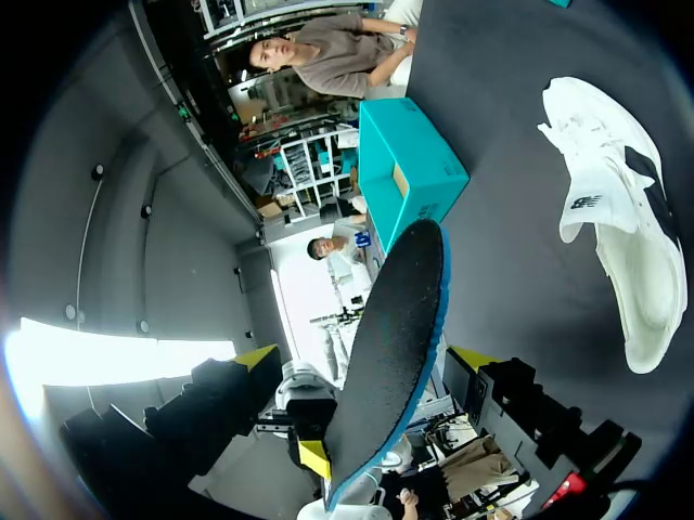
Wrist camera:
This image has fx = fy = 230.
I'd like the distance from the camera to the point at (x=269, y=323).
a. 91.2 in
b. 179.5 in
b.
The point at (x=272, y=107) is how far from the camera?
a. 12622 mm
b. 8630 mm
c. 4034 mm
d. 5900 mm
c.
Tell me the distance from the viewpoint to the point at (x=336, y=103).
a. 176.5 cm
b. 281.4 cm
b.
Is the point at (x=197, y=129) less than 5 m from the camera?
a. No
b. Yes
b.
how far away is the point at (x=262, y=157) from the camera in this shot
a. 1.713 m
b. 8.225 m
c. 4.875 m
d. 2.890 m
d.
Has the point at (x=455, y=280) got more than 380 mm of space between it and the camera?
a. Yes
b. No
a.
